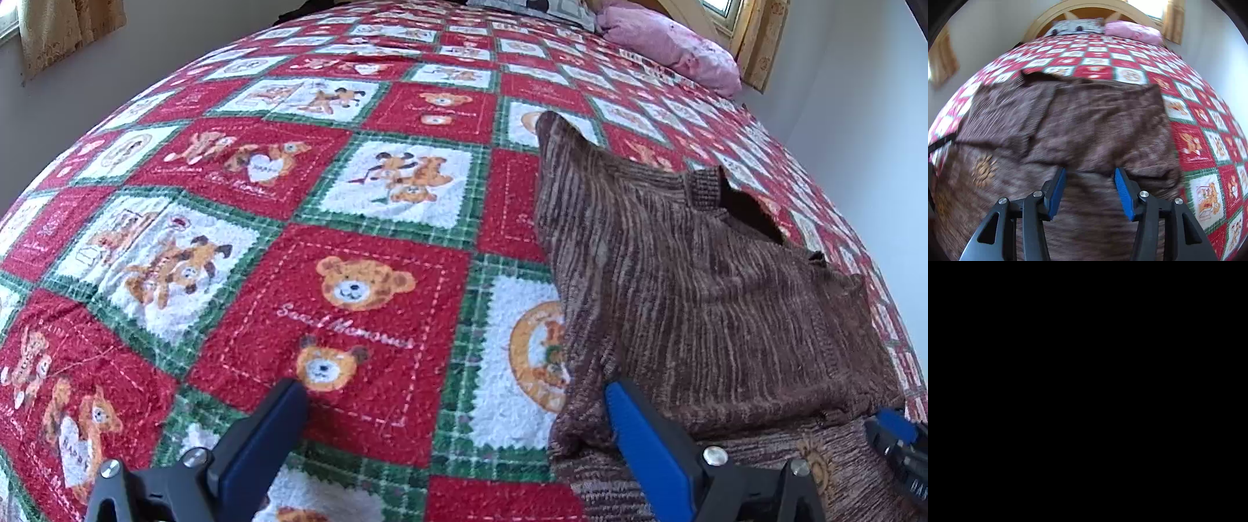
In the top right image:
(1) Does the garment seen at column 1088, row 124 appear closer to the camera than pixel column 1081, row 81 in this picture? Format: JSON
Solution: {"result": true}
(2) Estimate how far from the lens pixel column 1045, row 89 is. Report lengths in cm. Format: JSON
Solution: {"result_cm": 19.1}
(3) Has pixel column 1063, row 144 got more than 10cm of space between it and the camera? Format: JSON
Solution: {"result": true}
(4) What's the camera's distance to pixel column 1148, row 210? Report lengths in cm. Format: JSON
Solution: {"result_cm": 5.6}
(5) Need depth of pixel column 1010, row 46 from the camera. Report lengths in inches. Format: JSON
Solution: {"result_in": 46.1}
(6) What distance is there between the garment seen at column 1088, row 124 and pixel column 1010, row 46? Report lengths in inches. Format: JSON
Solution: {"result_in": 81.8}
